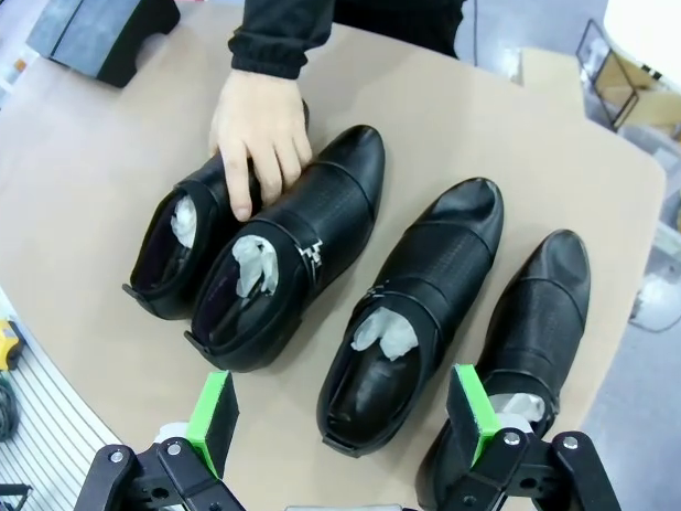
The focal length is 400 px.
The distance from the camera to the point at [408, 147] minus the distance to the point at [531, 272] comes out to 9 cm.
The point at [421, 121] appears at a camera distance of 42 cm.
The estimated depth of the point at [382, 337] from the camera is 29 cm.
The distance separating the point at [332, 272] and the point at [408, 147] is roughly 16 cm.
